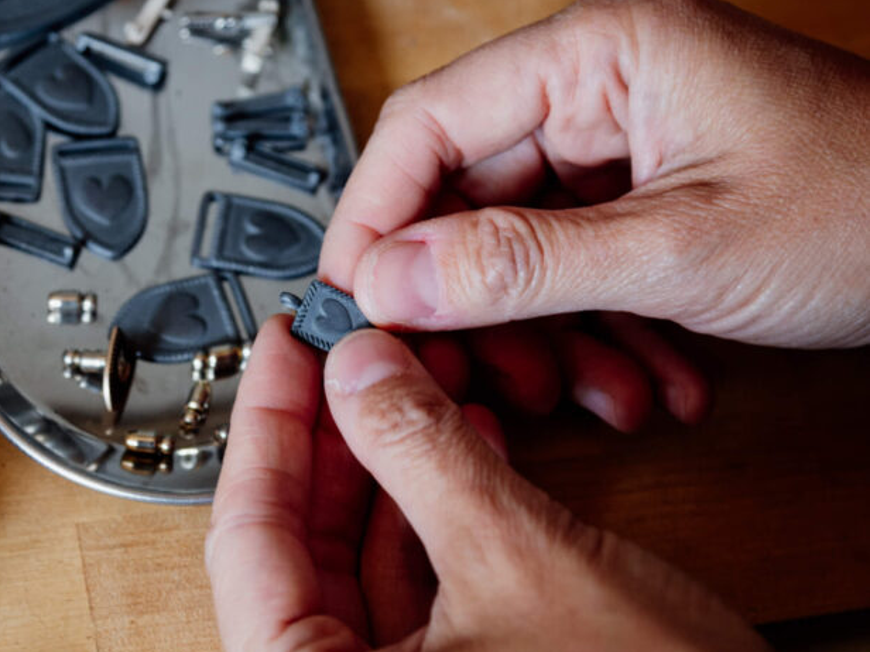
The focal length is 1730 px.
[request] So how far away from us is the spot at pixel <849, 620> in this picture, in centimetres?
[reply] 29.6 centimeters
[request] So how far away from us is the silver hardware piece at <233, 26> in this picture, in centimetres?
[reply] 34.7 centimeters
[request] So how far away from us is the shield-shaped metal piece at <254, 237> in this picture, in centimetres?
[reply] 32.2 centimeters
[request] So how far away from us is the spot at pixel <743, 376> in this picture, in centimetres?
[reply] 31.5 centimeters
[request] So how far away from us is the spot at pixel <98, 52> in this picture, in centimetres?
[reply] 34.3 centimeters
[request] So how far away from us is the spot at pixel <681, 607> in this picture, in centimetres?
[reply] 24.0 centimeters
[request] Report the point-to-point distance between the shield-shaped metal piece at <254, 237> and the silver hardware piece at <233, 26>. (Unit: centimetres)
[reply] 5.1 centimeters
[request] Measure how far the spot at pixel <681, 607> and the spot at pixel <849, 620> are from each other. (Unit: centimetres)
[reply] 6.9 centimeters
